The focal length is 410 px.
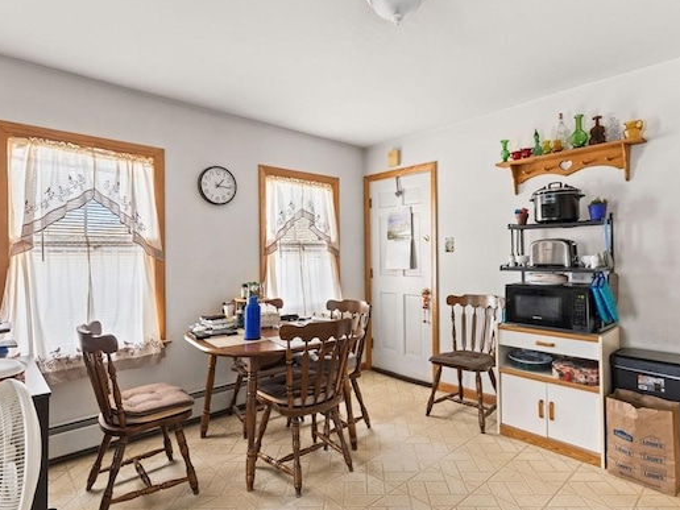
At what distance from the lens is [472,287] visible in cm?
370

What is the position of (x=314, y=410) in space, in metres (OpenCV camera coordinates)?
(-0.14, 0.89, 2.36)

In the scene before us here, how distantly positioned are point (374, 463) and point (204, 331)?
1.41 metres

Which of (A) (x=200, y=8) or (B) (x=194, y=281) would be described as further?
(B) (x=194, y=281)

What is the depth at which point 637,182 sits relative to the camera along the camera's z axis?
8.97ft

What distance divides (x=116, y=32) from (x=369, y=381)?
3610mm

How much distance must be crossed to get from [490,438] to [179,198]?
2.97 m

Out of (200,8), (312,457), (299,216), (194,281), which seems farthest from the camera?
(299,216)

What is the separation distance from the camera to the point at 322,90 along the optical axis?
305cm

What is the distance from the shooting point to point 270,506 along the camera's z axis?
7.18 feet

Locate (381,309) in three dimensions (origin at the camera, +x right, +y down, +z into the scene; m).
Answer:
(0.47, 0.61, 4.58)

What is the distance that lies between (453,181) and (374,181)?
104 centimetres

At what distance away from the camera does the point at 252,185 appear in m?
3.74

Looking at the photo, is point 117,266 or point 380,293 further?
point 380,293

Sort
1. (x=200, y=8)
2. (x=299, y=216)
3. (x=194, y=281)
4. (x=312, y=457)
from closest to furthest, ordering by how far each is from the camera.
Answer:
(x=200, y=8), (x=312, y=457), (x=194, y=281), (x=299, y=216)

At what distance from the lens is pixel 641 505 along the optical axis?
2.11 m

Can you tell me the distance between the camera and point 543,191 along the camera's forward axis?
286 centimetres

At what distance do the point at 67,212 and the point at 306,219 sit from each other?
2.02 meters

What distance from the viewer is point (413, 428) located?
10.1 ft

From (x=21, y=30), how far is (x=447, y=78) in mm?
2553

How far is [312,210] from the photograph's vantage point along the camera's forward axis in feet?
13.8

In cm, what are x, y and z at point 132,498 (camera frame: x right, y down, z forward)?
(-105, 123, 211)

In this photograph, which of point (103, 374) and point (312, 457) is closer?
point (103, 374)
